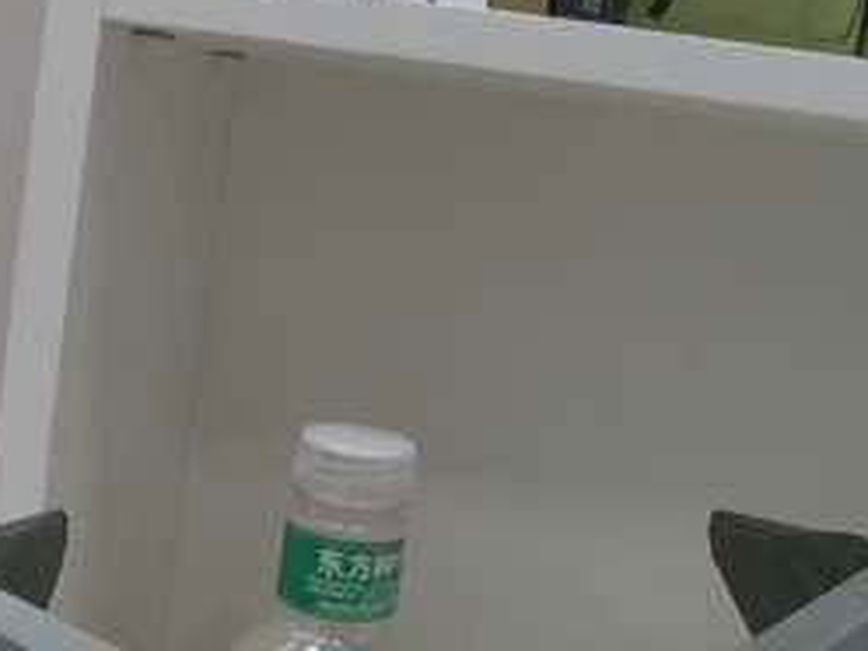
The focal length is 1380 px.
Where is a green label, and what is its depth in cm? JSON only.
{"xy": [334, 579], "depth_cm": 44.1}
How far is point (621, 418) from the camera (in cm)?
64.5
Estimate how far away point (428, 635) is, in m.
0.66
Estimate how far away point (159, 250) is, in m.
0.55
